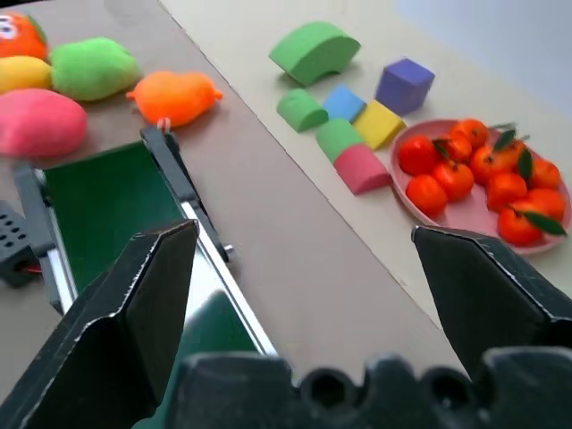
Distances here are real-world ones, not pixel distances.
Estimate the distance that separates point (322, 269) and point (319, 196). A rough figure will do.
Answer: 9 cm.
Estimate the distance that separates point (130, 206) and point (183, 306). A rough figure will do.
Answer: 19 cm.
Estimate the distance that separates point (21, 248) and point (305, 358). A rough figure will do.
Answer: 23 cm.
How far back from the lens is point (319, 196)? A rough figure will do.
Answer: 37 cm.
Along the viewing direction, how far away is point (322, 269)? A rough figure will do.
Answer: 31 cm.
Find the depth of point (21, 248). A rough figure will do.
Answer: 26 cm.
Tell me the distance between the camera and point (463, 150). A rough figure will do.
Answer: 37 cm.
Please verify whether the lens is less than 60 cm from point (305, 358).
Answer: Yes.
